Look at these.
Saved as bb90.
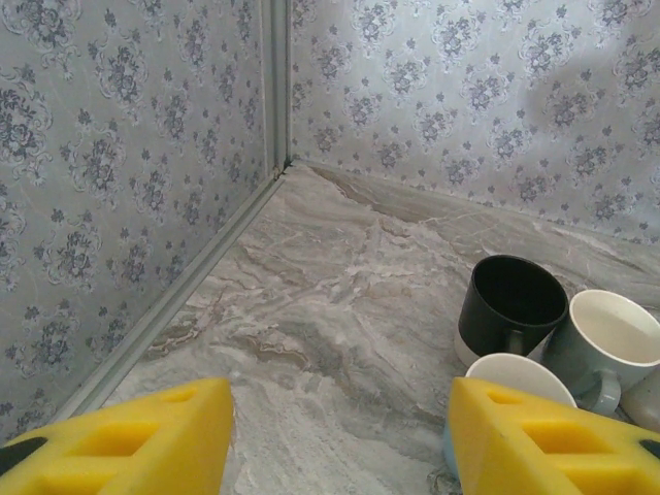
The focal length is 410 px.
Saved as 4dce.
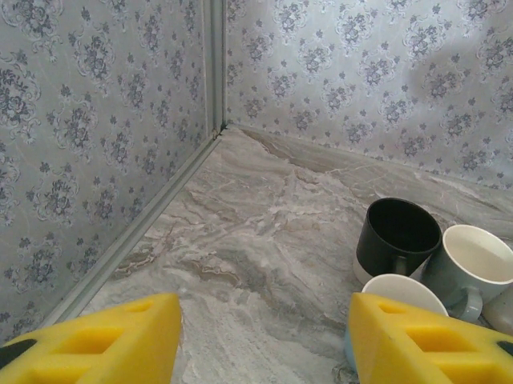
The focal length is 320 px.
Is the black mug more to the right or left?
right
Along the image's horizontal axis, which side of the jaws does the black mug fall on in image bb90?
right
